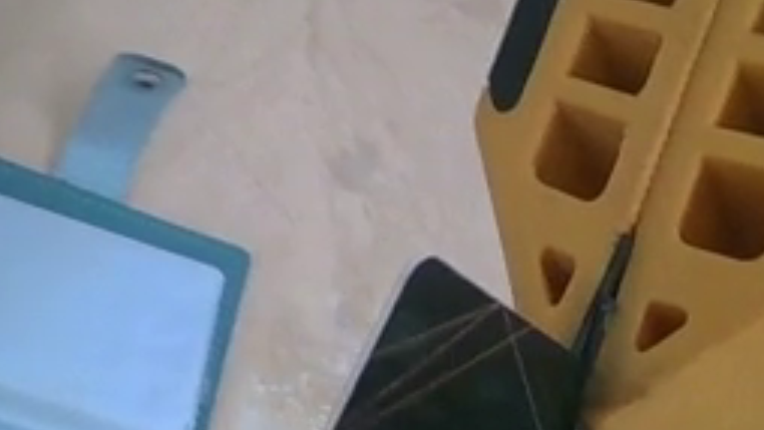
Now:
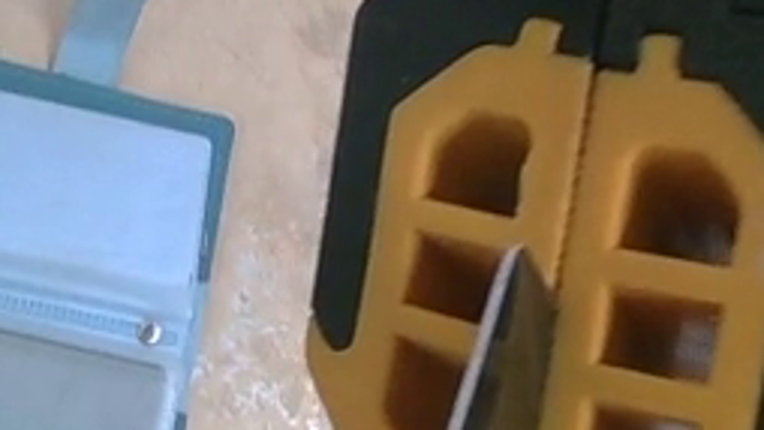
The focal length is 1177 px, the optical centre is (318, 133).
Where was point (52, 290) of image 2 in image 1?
[24, 429]
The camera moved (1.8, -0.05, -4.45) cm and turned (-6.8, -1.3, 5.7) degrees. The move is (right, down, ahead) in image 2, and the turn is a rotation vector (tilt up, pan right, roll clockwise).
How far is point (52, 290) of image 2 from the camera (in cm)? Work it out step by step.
In image 1: (24, 429)
Lens distortion: small
Corrected for the turn = (24, 429) rotated by (6.8, 1.3, -5.7) degrees = (82, 309)
Shift in x = 82 − 52 = 30 px
Pixels from centre = 82 − 318 = -236 px
Depth = (focal length × move right − pixels from centre × move ahead) ÷ shift = (1177 × 1.8 − (-236) × (-4.45)) ÷ 30 = (2118.6 − 1050.2) ÷ 30 = 1068.4 ÷ 30 = 35.6 cm
